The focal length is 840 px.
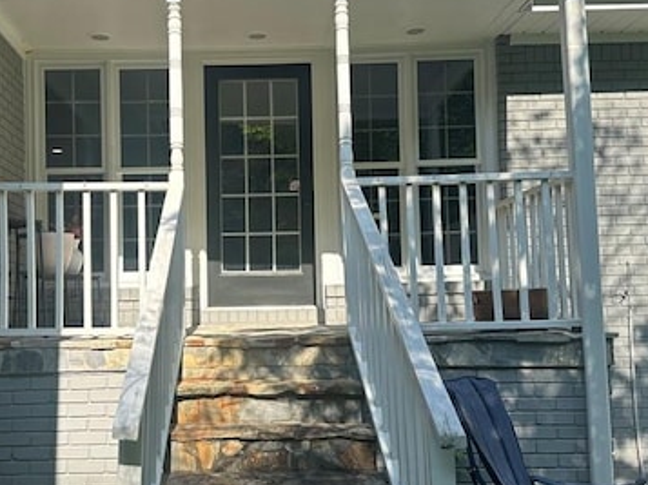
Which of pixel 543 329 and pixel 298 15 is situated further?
pixel 298 15

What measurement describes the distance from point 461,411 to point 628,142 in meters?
3.59

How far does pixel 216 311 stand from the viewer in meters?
6.42

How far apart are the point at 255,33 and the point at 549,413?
339cm

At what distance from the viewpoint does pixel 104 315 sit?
6.17 m

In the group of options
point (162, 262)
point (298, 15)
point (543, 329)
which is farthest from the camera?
point (298, 15)

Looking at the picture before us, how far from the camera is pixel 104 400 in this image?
14.7ft

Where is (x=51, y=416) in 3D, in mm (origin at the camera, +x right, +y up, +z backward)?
(-1484, -951, -4437)

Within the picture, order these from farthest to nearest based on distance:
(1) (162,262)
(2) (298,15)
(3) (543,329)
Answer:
(2) (298,15)
(3) (543,329)
(1) (162,262)

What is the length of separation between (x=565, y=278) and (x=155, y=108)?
3.47 metres

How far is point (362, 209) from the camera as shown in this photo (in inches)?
167

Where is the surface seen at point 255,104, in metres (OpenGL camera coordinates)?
(-0.56, 1.10, -6.71)

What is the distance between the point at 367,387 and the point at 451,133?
3240 mm

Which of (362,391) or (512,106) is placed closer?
(362,391)

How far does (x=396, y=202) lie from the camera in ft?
22.5

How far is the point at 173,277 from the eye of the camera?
4.10 m

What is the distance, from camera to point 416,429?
3.18m

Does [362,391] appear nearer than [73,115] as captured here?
Yes

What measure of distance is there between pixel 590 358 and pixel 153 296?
243cm

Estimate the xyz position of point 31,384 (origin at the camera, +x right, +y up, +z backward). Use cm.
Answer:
(-160, -77, -444)

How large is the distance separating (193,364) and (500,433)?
5.19ft

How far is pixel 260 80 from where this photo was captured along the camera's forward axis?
673cm

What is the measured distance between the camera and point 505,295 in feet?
16.5
